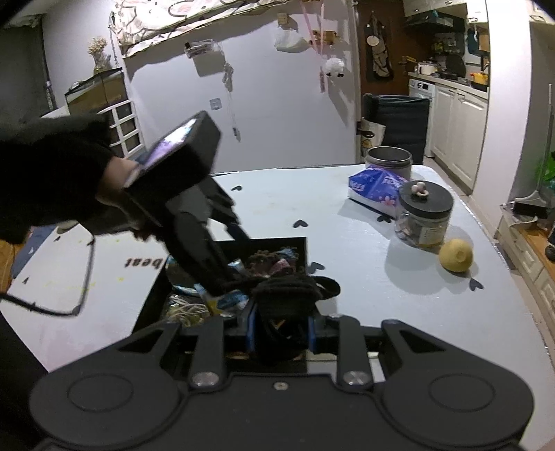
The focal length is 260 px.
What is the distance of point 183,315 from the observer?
0.973ft

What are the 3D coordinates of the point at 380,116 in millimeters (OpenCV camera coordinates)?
(487, -625, 1120)

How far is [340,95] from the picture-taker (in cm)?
104.1

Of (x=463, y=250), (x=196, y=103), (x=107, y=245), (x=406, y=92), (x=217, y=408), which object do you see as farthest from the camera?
(x=406, y=92)

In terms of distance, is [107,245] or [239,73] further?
[239,73]

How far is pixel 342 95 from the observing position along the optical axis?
104.1 cm

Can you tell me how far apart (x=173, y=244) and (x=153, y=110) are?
131.2 centimetres

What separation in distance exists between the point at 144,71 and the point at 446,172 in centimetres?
252.2

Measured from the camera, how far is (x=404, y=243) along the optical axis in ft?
1.324

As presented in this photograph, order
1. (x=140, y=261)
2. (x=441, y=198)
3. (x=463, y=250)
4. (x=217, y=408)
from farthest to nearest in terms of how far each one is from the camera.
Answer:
(x=140, y=261), (x=441, y=198), (x=463, y=250), (x=217, y=408)

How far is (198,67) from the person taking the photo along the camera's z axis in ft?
3.218

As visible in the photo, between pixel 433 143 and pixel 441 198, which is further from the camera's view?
pixel 433 143

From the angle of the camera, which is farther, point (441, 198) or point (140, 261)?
point (140, 261)

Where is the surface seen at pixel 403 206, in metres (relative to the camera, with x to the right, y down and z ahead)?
(0.193, -0.055, 0.377)

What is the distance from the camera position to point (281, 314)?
0.114m

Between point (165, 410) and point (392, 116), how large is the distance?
1.387m

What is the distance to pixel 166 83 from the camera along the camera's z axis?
3.372ft

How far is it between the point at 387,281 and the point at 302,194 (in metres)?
0.291

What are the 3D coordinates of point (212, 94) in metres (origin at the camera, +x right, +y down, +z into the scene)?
(-0.339, -0.709, 1.078)

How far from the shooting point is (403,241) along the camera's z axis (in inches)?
15.96

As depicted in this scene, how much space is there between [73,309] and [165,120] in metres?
1.137

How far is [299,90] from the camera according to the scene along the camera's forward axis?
41.15 inches

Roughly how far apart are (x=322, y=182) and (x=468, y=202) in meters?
1.770
